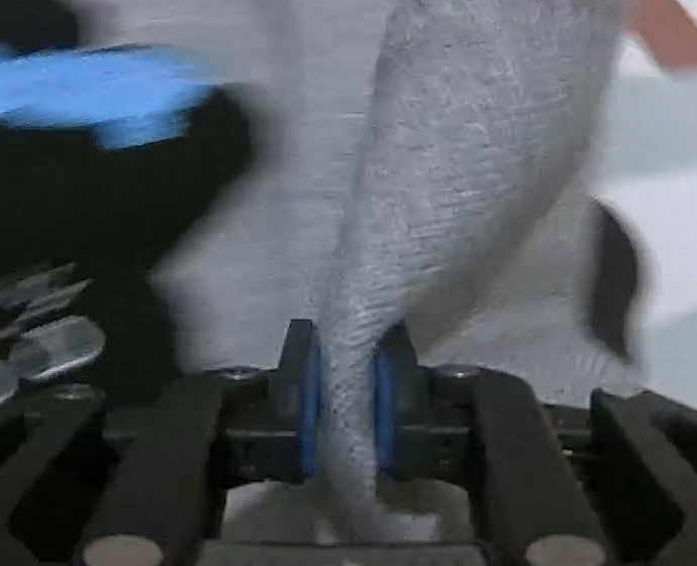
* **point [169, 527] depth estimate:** 2.7 inches
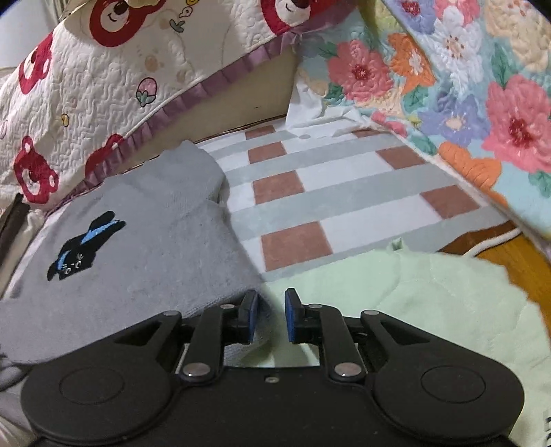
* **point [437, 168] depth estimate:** 13.7 inches
